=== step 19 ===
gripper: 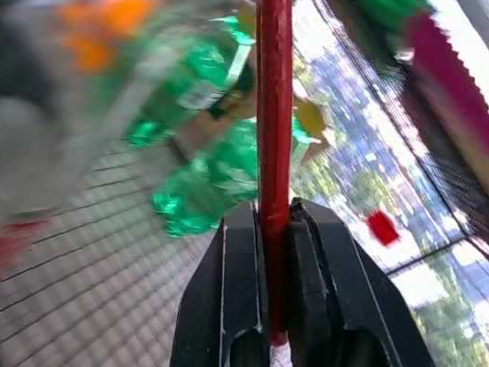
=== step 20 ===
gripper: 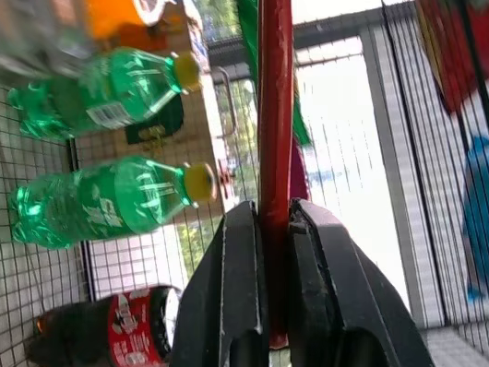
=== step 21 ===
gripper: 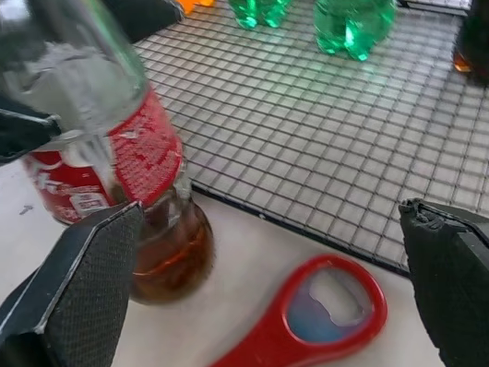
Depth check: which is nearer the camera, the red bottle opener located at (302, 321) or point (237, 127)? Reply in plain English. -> Looking at the red bottle opener located at (302, 321) and point (237, 127), what sits nearer the lens is the red bottle opener located at (302, 321).
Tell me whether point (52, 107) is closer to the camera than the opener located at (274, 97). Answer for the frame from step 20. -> no
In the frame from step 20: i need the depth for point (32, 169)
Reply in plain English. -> Measured from the camera, point (32, 169) is 0.313 metres away.
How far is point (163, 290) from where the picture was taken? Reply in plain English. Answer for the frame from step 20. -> The camera is separated from point (163, 290) by 0.288 metres.
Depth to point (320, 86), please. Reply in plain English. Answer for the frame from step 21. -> As far as I can tell, point (320, 86) is 0.280 metres from the camera.
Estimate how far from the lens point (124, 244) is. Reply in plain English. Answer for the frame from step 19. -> The camera depth at point (124, 244) is 0.262 metres.
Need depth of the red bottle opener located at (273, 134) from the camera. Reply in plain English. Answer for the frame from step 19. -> From the lens, the red bottle opener located at (273, 134) is about 0.077 metres away.
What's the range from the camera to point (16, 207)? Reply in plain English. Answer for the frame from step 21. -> The depth of point (16, 207) is 0.256 metres.
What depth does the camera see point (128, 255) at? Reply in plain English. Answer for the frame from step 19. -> From where the picture was taken, point (128, 255) is about 0.259 metres away.
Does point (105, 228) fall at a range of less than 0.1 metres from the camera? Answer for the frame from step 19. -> no
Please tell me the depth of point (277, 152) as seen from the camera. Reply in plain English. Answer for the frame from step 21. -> The camera depth at point (277, 152) is 0.242 metres.
